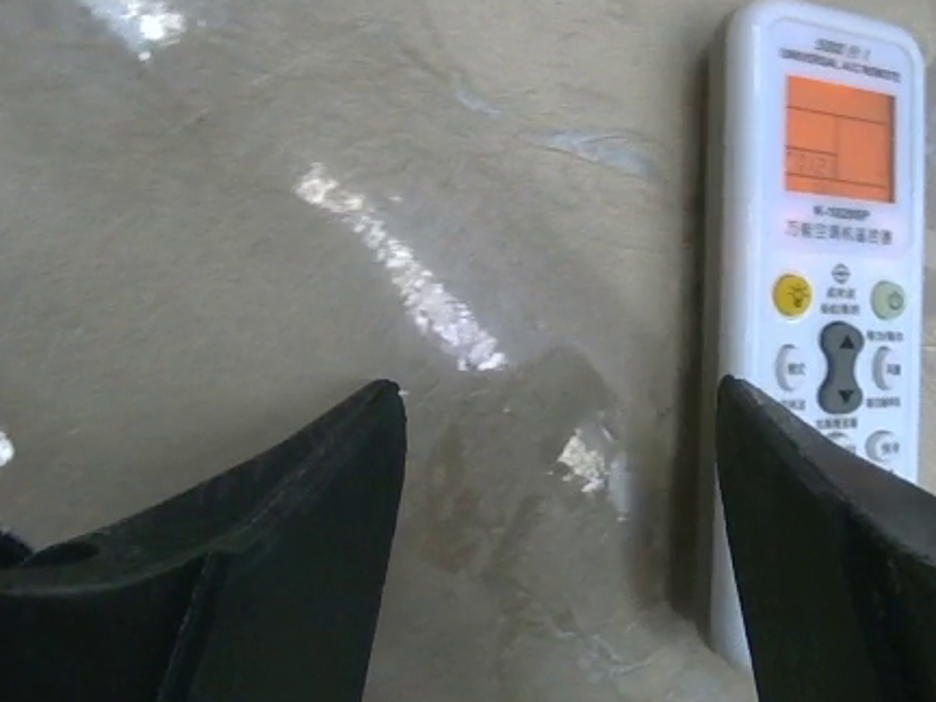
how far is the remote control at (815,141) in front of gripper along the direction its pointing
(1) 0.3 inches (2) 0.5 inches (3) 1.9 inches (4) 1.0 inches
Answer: (3)
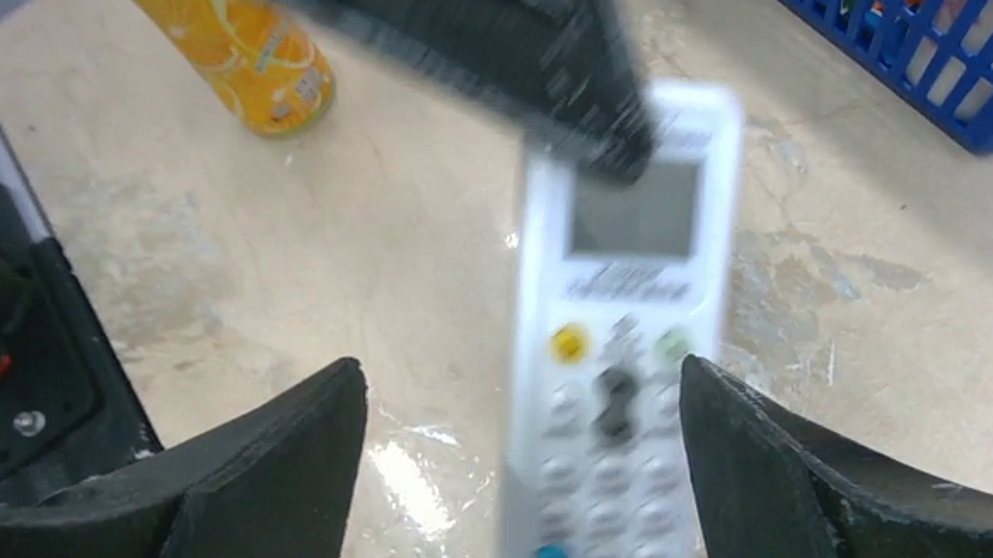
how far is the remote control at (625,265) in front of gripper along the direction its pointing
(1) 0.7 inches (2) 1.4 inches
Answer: (1)
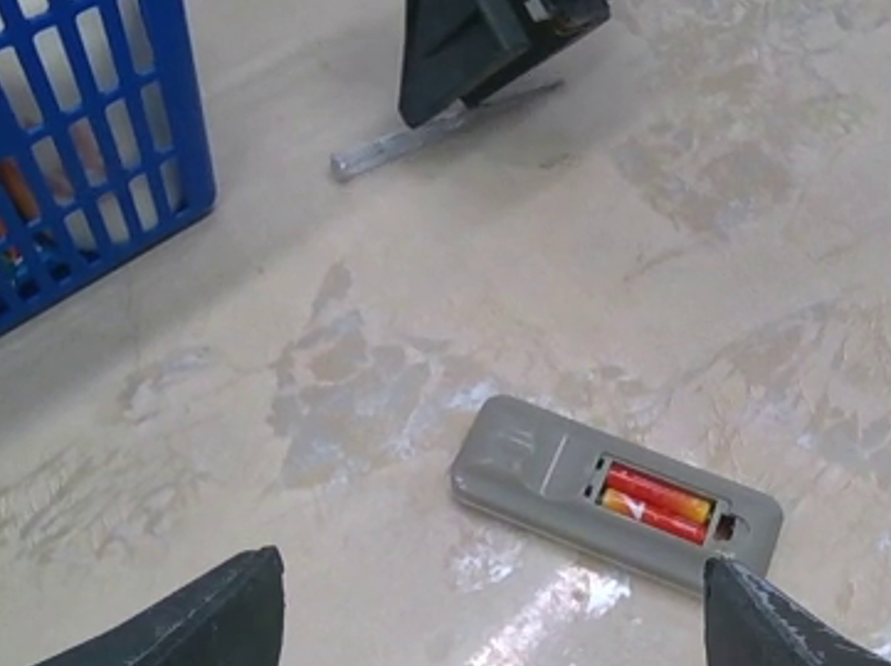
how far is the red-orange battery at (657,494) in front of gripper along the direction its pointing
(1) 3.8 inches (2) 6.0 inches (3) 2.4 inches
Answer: (2)
